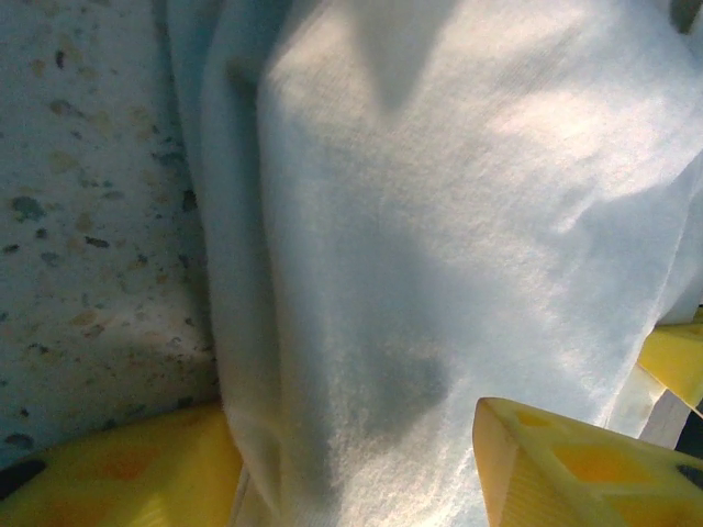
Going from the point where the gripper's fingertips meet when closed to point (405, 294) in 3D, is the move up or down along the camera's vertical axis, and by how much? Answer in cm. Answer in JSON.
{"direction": "up", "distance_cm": 2.7}

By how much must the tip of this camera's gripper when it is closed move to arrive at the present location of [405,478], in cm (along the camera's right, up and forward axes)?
(1.2, -1.9, 1.2)

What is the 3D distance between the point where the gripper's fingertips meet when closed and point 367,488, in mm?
17

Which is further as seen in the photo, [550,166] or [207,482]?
[550,166]

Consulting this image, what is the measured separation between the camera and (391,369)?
9.6cm

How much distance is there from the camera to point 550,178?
12.9 cm

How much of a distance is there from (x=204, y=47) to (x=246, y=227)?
0.093 feet

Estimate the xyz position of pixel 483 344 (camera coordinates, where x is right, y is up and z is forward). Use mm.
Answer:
(38, -23, 123)

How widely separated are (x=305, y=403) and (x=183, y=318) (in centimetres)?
2.8

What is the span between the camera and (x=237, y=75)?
0.067m

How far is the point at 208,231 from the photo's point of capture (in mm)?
73

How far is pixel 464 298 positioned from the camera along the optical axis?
114 millimetres

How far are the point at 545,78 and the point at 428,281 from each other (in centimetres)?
6.3

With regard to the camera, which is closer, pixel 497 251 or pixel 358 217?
pixel 358 217

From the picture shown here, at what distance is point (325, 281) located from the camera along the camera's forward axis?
79 mm

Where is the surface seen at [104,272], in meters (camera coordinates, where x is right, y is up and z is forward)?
(-0.039, -0.002, 0.067)

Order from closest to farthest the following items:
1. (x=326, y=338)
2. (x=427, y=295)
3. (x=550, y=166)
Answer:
1. (x=326, y=338)
2. (x=427, y=295)
3. (x=550, y=166)

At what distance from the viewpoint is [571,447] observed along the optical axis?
6.9cm

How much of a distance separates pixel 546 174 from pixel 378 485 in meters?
0.098

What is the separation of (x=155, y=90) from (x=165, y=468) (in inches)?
2.20

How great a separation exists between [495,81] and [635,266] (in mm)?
107

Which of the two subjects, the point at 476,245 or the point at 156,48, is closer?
the point at 156,48

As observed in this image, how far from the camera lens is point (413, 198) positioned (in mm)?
94

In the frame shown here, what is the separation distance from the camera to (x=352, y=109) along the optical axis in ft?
0.261

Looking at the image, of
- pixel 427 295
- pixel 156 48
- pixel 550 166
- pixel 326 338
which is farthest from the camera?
pixel 550 166

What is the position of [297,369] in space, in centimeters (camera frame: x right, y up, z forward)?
(-1.0, -2.0, 8.0)

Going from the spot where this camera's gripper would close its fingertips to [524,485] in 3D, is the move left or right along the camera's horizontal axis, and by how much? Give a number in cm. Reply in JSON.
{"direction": "right", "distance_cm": 2.6}
